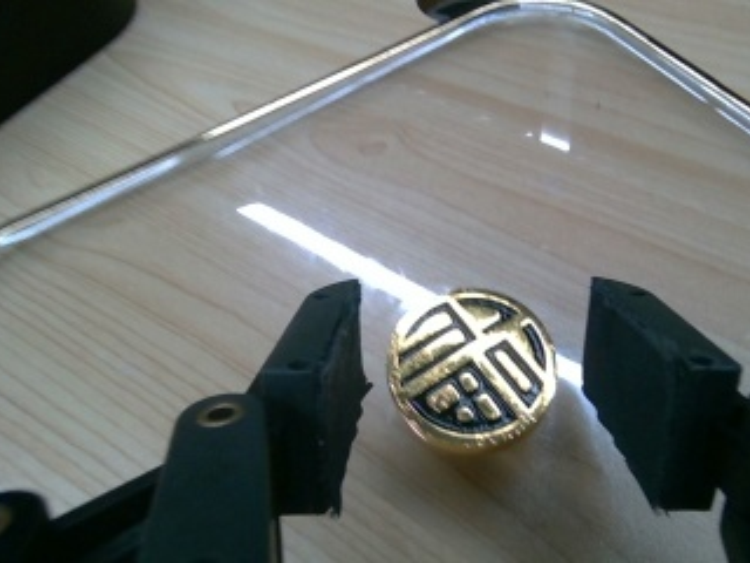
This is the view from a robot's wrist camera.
Determine the physical width of the small golden round knob seen at (469, 346). No need to be exact. Spell it out. Three centimetres
How far back from the lens is the small golden round knob seen at (469, 346)? No need to be exact. Spell it out. Ten centimetres
